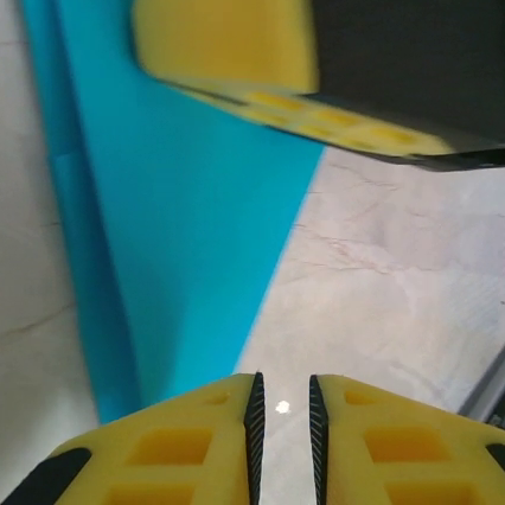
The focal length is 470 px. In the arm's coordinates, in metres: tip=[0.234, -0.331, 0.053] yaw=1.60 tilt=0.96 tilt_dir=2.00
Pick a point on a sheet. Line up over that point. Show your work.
Sheet: pixel (183, 232)
Where the gripper would land: (176, 356)
Offset right in the picture ≈ 0.002 m
Offset up in the picture ≈ 0.030 m
Picture right, in the arm's axes = (cos(yaw), sin(yaw)) = (cos(1.60), sin(1.60)) = (-0.029, 1.000)
Picture up, in the arm's axes = (-sin(yaw), cos(yaw)) = (-1.000, -0.029)
Move = offset right × picture right + offset up × picture up = 0.002 × (-0.029, 1.000) + 0.030 × (-1.000, -0.029) = (-0.030, 0.001) m
Goal = tip + move = (0.234, -0.331) + (-0.030, 0.001) = (0.204, -0.330) m
Length of the move = √((-0.030)² + 0.001²) = 0.030 m
Lined up before moving (within 0.02 m)? 0.030 ≥ 0.02, so no
